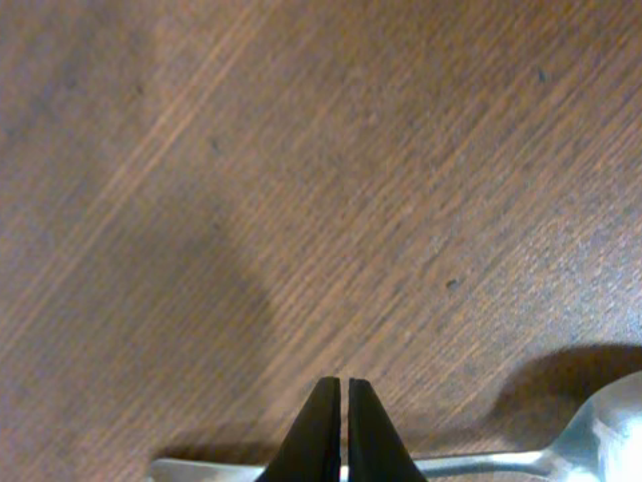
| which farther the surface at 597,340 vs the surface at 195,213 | the surface at 195,213 |
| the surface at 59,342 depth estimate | 15.6 centimeters |
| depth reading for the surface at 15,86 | 15.9 centimeters |
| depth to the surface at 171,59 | 14.6 centimeters |
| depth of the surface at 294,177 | 13.9 centimeters |
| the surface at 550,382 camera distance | 12.4 centimeters |
